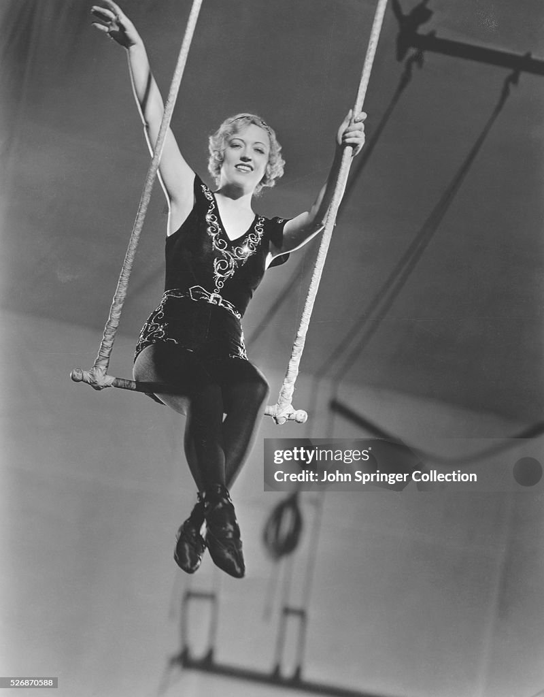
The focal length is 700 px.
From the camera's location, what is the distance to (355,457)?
108 inches

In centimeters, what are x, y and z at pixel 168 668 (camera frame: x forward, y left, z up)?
(262, 38, -119)

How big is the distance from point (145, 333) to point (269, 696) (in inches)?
56.5

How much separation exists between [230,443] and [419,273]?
1.04 m

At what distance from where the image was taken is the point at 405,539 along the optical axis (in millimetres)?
2684

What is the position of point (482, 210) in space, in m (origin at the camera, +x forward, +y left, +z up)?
(2.91, -0.87, 0.57)

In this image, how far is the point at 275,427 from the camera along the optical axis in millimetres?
2762

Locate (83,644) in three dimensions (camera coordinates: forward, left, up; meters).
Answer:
(2.65, 0.71, -1.12)

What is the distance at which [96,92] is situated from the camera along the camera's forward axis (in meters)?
3.01

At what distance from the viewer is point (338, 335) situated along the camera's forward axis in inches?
111

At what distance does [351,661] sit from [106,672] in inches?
36.2

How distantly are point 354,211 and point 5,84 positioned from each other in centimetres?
162

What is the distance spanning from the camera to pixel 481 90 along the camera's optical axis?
3.00 metres

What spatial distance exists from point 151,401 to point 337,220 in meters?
1.06

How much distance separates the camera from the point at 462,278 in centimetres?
287

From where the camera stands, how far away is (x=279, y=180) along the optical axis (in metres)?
2.89

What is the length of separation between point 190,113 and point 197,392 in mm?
1195

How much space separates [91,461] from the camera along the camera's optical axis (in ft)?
9.05
